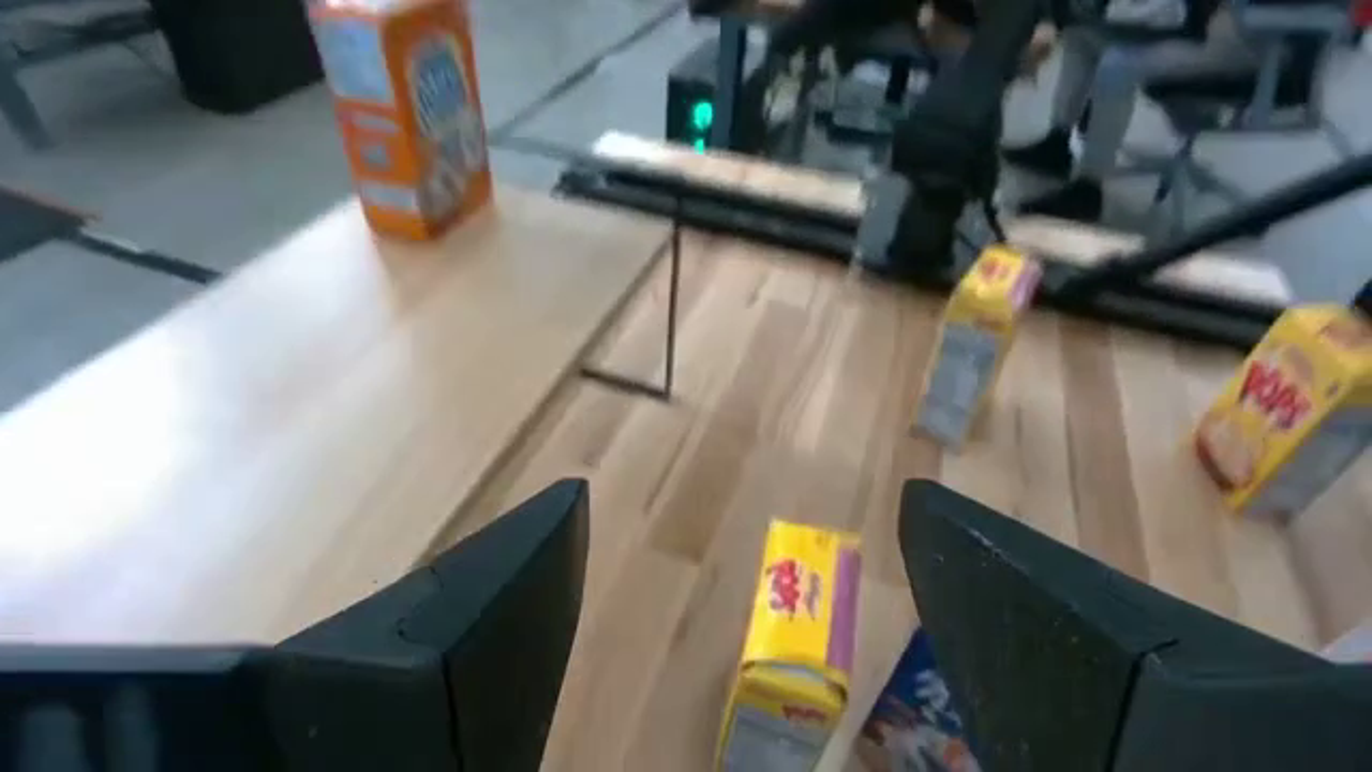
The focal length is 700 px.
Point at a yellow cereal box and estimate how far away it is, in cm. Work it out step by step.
Position in the image: (787, 698)
Edges: (746, 643), (850, 668)
Size in the image = √((850 − 746)² + (668 − 643)²) = 107 px
Actual size ≈ 3.8 cm
Distance = focal length × actual size / size in the image = 700 × 3.8 / 107 = 24.9 cm
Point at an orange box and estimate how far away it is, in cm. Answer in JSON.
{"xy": [393, 43], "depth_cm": 32.9}
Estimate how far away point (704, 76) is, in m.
2.088
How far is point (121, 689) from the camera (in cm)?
3.5
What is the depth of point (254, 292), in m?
0.355
